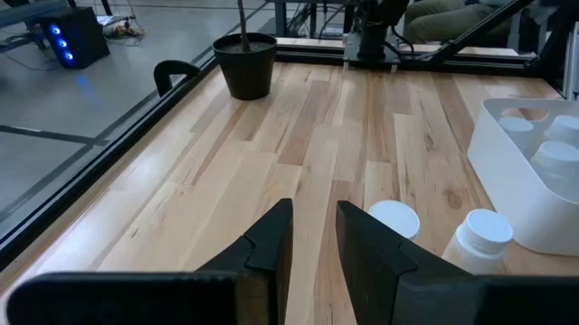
[request] Pulling the bottle at x=481, y=239 to centre it in the picture: is the leading edge its left or right side?
[reply] left
[request] If the image were rotated 90 degrees clockwise, would the bottle at x=481, y=239 be below or above the white cap at x=391, y=212?
[reply] below
[request] If the camera pans left, does the white cap at x=391, y=212 leave the frame later or earlier than whatever is at the centre right now?
[reply] earlier
